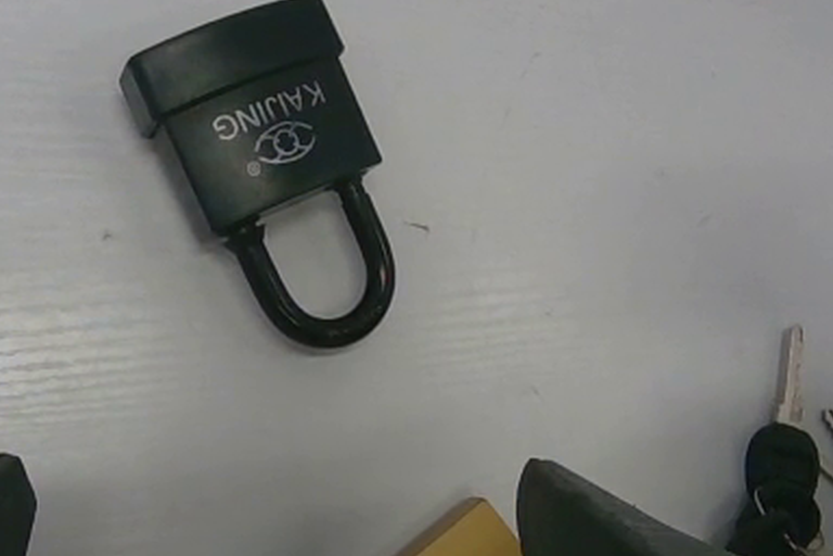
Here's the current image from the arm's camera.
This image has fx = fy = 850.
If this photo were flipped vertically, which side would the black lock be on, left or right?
left
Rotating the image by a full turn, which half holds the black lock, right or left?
left
